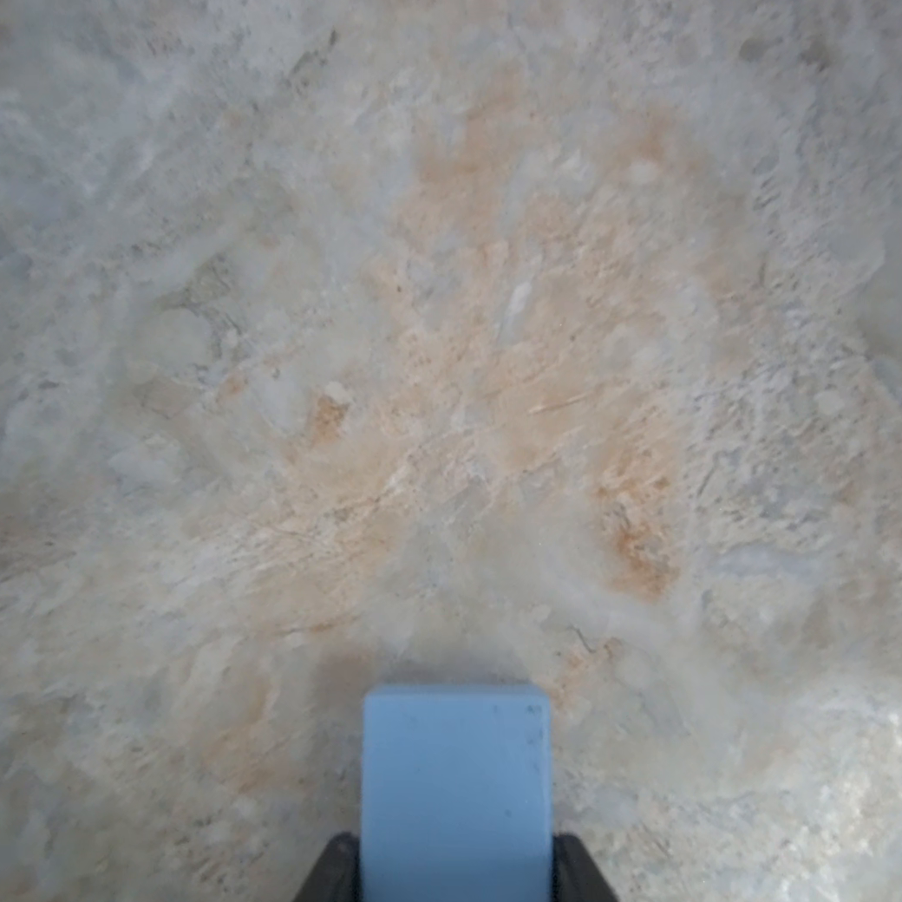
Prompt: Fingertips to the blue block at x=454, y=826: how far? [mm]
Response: 13 millimeters

